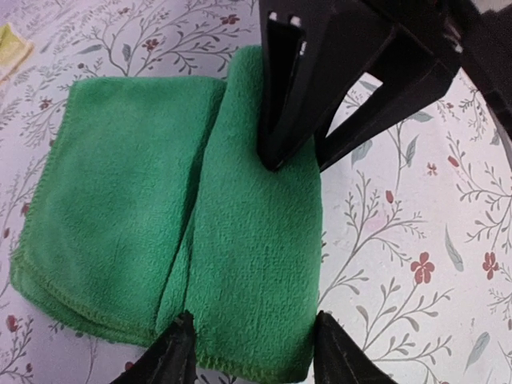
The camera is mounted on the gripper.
Operator: The green towel @ [158, 218]: lateral and vertical shift needed to align the TCP? (in centimetres)
Robot: left 4.8 centimetres; up 1.8 centimetres
Operator: How far in the gripper's pointing direction does the green towel @ [158, 218] lie beyond the fingertips? (in centimetres)
Robot: 4.8 centimetres
